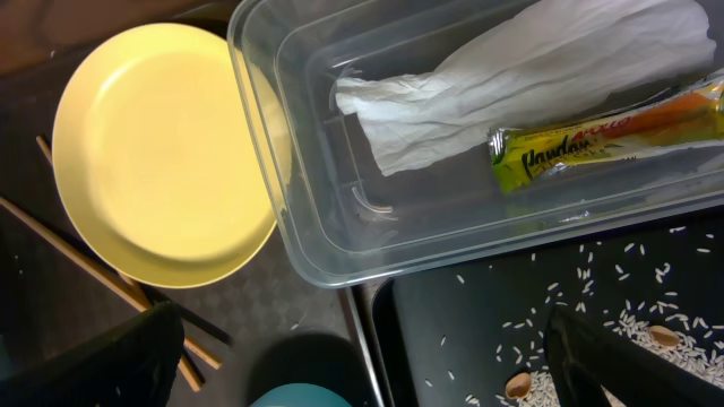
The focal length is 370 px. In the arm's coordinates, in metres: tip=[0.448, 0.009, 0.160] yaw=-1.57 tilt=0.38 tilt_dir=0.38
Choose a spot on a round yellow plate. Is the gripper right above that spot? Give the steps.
Round yellow plate: at (164, 197)
Spot straight below the gripper: (382, 270)
Gap right in the image ≈ -0.176 m
Gap up in the image ≈ 0.024 m
Image right, in the arm's axes = (cos(yaw), sin(yaw)) = (cos(-1.57), sin(-1.57)) = (0.001, -1.000)
Image up, in the arm's axes = (-sin(yaw), cos(yaw)) = (1.000, 0.001)
Move = gap right × image right + gap up × image up = -0.176 × (0.001, -1.000) + 0.024 × (1.000, 0.001) = (0.024, 0.176) m
Target = tip + move = (0.448, 0.009) + (0.024, 0.176) = (0.472, 0.185) m
Length of the move = √(0.024² + 0.176²) = 0.178 m
Lined up (within 0.02 m)? 0.178 ≥ 0.02, so no
